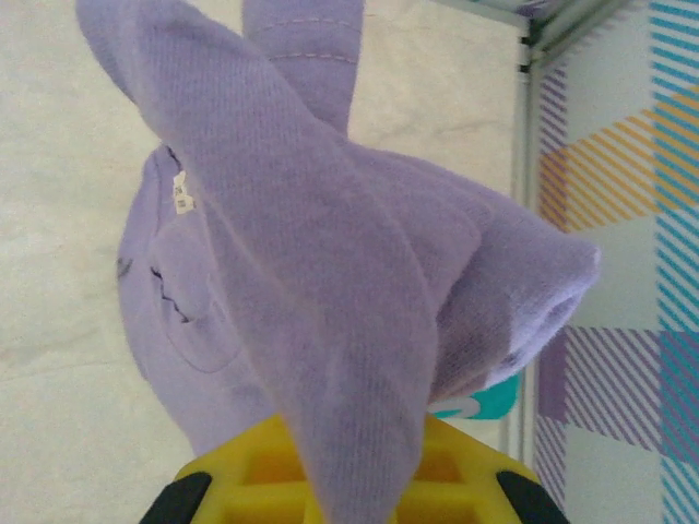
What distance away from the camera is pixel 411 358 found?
0.07 m

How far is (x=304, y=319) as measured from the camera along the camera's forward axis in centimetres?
6.8

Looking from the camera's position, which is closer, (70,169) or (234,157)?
(234,157)

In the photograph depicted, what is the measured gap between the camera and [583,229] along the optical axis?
38.7 cm

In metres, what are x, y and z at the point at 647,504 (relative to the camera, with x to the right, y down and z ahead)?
(0.218, 0.174, 0.307)

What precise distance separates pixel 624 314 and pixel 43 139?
44.6cm

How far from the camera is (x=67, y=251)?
282 mm

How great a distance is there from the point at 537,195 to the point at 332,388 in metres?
0.42

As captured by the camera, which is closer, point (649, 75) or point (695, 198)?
point (695, 198)

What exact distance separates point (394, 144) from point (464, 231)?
0.28 meters

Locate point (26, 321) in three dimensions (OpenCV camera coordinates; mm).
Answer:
(-204, 37, 272)

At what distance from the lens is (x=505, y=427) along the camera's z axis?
1.175ft

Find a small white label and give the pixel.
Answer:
(177,193)

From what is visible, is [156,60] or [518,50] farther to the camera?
[518,50]

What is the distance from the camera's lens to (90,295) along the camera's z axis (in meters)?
0.28

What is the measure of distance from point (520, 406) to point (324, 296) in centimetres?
37.6

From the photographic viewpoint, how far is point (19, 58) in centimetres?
28.6

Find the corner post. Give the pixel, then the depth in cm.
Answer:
(524,164), 40.7 cm

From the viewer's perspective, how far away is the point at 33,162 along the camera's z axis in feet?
0.93
